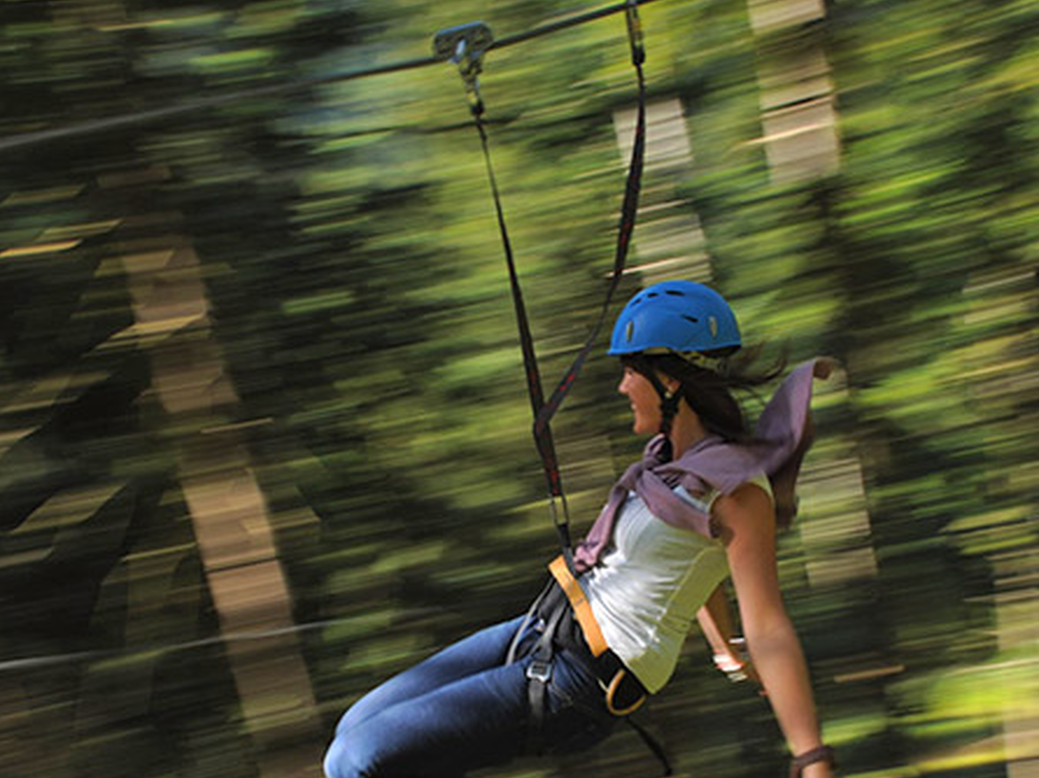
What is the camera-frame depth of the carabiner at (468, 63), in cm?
257.2
